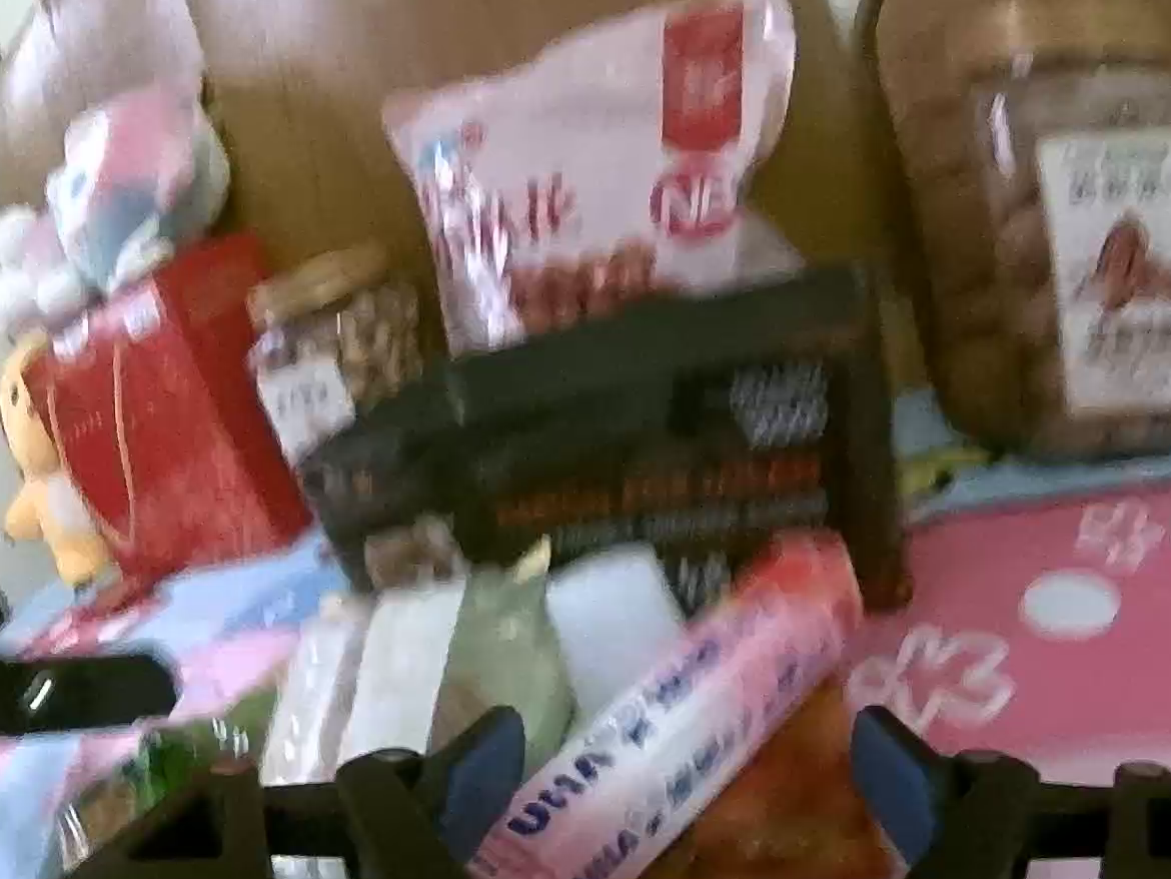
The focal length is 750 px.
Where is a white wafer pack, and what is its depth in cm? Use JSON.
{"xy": [602, 811], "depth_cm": 13.1}
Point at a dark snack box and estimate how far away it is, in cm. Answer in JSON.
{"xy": [691, 426], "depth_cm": 19.9}
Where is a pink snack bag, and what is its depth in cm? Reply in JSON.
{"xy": [579, 183], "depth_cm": 33.1}
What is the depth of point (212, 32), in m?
0.35
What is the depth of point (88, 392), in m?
0.37
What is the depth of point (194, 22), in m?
0.35
